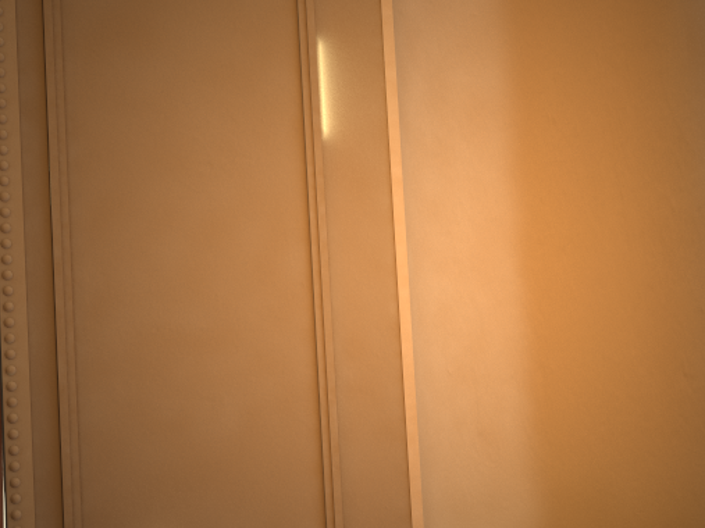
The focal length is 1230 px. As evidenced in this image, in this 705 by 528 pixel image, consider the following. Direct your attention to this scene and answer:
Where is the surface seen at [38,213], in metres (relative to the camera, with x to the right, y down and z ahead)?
(-0.78, -0.13, 3.12)

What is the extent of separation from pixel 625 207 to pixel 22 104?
1758mm

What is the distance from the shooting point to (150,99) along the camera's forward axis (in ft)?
10.6

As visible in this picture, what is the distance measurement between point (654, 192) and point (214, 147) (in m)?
1.32

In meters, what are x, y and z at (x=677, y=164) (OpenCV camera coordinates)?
(0.96, -0.29, 3.58)

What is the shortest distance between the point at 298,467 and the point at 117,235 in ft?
2.48

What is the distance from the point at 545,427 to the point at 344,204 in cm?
98

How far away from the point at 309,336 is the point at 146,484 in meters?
0.56

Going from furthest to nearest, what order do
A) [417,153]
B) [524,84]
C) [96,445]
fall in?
[524,84] → [417,153] → [96,445]

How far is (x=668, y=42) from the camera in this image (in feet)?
11.9

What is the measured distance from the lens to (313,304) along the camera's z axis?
129 inches

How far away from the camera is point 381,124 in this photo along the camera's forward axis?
3335mm

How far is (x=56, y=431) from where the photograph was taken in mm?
3081

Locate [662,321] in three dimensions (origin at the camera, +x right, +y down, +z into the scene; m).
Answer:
(0.92, 0.17, 3.62)

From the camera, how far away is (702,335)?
3.50 m

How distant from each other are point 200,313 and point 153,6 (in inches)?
32.0

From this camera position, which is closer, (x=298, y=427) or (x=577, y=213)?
(x=298, y=427)

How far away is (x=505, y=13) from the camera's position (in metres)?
3.82

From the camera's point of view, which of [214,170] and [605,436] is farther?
[605,436]

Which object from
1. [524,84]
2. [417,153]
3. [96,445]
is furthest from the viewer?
[524,84]

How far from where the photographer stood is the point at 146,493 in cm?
313

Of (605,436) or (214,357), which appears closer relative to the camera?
(214,357)

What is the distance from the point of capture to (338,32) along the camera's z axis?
3.35 m
